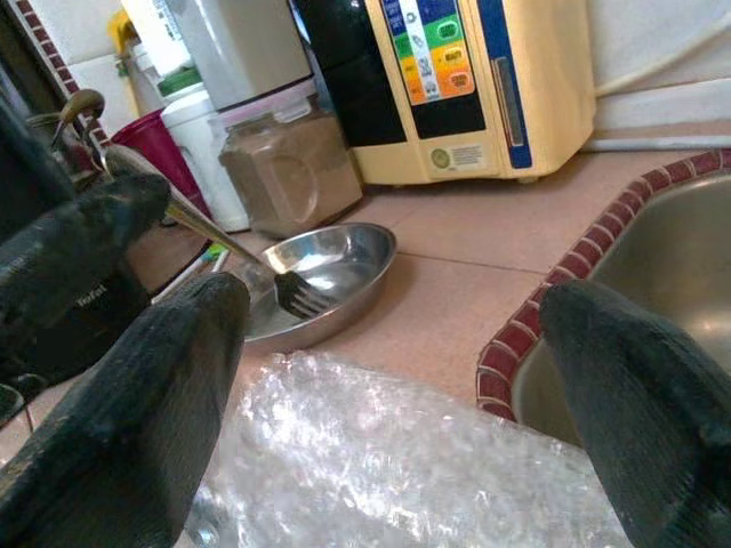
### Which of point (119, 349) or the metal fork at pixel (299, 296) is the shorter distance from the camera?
Point (119, 349).

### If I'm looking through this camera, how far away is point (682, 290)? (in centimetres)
~35 cm.

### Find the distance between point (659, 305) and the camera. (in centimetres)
~35 cm.

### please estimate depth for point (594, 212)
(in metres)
~0.33 m.

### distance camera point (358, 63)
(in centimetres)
~43 cm.

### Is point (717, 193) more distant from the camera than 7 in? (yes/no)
Yes.

